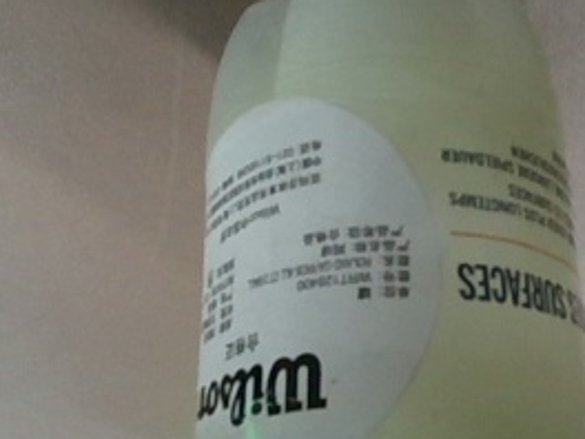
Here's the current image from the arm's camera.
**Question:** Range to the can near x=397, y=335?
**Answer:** Around 12.9 cm.

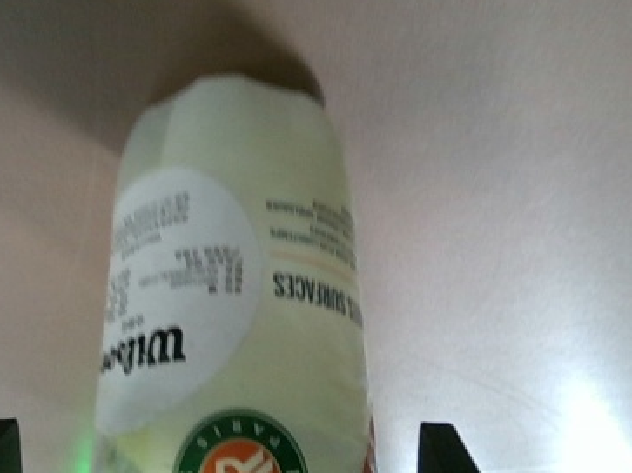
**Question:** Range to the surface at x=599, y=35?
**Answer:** Around 20.1 cm.

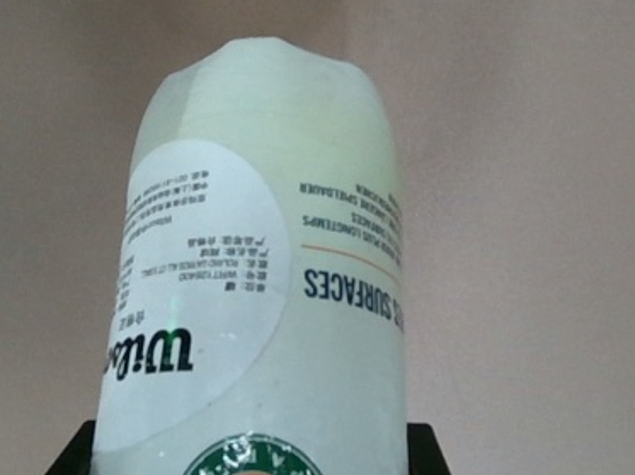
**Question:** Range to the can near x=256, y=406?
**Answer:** Around 11.6 cm.

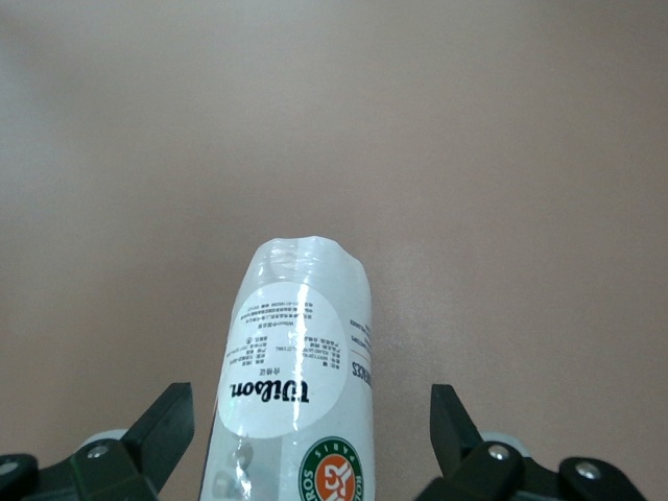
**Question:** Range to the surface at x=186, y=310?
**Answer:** Around 27.9 cm.

